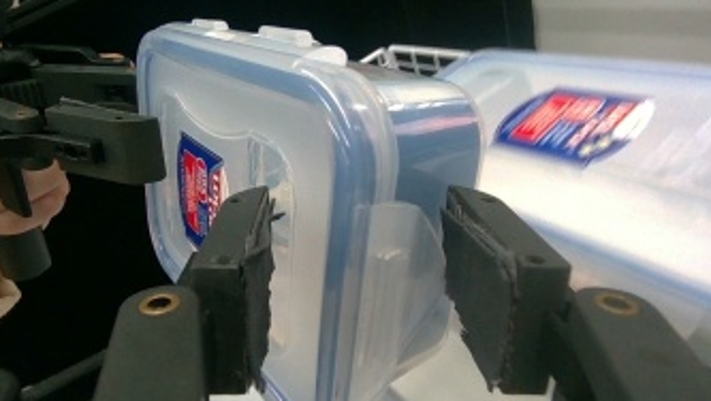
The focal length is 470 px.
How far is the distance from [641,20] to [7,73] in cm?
169.1

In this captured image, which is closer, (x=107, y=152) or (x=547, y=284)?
(x=547, y=284)

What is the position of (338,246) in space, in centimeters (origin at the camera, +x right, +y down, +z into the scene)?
(-0.3, 0.9, 8.7)

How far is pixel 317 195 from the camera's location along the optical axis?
89 millimetres

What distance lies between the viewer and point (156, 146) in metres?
0.16

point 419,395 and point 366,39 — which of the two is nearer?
point 419,395

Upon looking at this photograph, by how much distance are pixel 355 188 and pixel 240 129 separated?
0.168 ft

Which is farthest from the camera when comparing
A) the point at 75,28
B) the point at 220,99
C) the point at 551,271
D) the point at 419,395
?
the point at 75,28

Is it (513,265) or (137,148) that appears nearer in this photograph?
(513,265)

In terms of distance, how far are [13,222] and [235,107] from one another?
165mm

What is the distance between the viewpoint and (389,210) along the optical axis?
3.54 inches

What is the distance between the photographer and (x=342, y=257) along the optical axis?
0.285 ft

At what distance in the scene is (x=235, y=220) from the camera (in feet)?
0.26

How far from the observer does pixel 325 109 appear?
0.08m

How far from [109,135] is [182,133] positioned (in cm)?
3.0

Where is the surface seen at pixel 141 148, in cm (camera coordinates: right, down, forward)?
(-7.1, -1.7, 14.9)

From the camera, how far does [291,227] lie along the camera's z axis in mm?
98

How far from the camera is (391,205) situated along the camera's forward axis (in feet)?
0.29

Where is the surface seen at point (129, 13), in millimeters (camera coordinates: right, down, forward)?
(-492, -406, 966)

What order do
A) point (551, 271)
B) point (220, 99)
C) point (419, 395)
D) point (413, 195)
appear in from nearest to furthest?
point (551, 271) → point (413, 195) → point (220, 99) → point (419, 395)

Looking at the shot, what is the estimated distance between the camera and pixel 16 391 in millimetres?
48

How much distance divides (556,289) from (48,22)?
1.10 m

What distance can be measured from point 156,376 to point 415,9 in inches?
58.21
